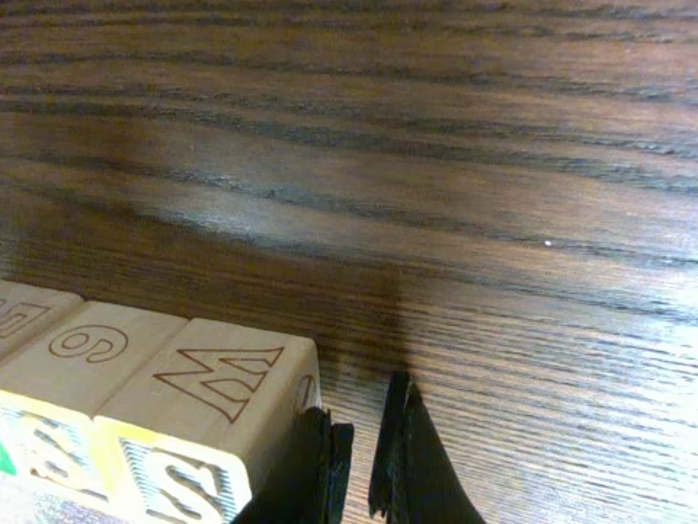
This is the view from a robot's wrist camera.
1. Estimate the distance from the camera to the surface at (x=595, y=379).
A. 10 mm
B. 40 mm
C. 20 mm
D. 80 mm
D
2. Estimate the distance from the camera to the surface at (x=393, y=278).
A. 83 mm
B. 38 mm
A
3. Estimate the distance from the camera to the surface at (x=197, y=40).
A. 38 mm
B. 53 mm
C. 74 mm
C
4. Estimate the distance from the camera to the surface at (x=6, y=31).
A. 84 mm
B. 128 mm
A
